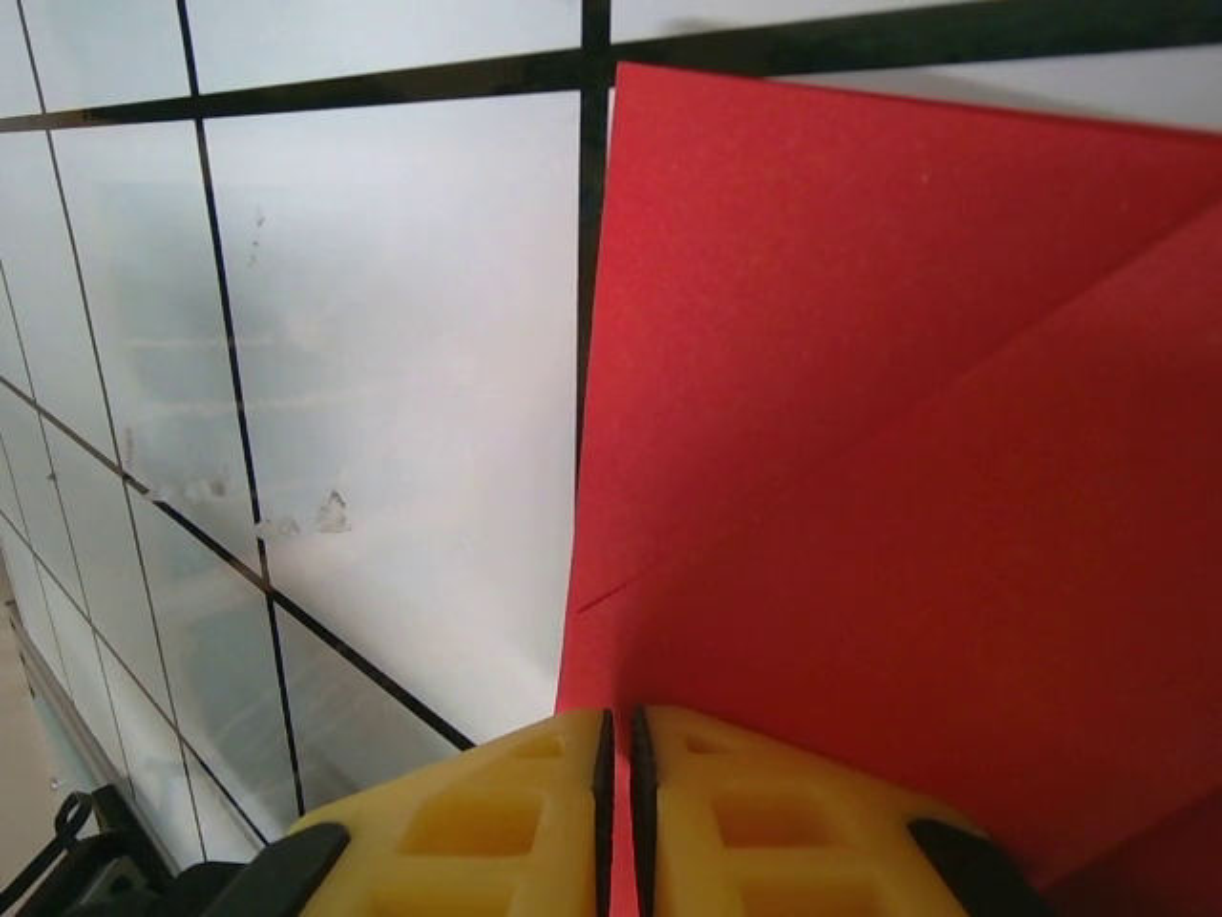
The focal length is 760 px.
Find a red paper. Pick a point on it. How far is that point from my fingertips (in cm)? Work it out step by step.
Where the fingertips would meet: at (627, 745), depth ≈ 9.3 cm
Red paper: at (902, 501), depth ≈ 6.3 cm
Ahead = object depth - fingertip depth = 6.3 - 9.3 = -3.0 cm
Right of the fingertips ≈ 2.2 cm
Down from the fingertips ≈ -3.2 cm
Straight-line distance = √(ahead² + right² + down²) = √((-3.0)² + 2.2² + (-3.2)²) = 4.9 cm
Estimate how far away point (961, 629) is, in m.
0.062
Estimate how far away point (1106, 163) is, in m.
0.048
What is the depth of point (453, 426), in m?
0.106
